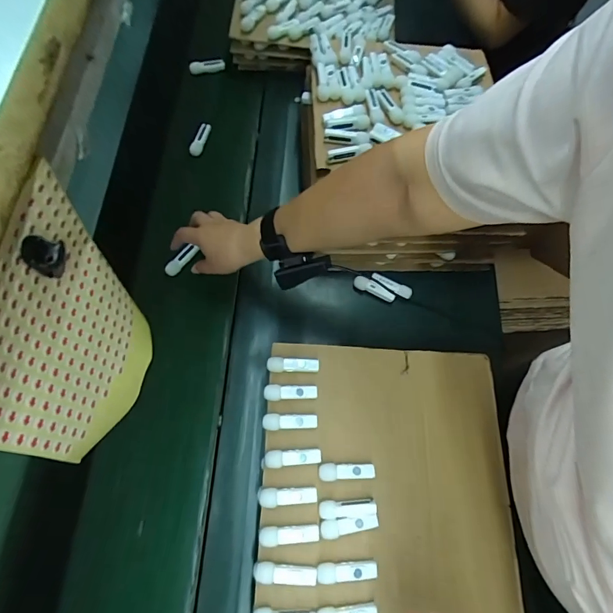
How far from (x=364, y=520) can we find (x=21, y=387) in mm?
398

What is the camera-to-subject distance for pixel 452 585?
0.438 meters

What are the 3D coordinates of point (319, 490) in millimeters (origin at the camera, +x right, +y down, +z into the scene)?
(15, 214, 448)

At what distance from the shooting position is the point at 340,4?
70.4 cm

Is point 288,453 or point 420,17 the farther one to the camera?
point 420,17

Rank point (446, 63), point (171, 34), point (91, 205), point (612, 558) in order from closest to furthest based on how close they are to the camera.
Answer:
1. point (612, 558)
2. point (446, 63)
3. point (171, 34)
4. point (91, 205)

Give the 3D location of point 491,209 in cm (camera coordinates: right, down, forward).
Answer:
(13.2, -7.0, 27.5)

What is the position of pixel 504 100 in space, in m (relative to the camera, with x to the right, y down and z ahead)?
(0.122, -0.127, 0.237)

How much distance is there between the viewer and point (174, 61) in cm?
72.8

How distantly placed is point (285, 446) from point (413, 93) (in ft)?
1.768

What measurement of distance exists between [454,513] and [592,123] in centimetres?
44.2

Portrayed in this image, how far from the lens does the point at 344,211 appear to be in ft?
1.214

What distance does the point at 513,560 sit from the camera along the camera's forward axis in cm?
45.4

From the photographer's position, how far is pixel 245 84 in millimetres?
771

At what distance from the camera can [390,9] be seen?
714 millimetres

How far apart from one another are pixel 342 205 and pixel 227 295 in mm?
290

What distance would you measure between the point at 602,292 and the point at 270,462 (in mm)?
367

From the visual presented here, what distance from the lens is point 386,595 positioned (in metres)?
0.421

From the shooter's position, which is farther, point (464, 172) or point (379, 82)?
point (379, 82)

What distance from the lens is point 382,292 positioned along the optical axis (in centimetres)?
58.7

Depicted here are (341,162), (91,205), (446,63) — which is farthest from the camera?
(91,205)

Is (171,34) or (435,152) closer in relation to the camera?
(435,152)

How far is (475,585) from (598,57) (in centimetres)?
50.8
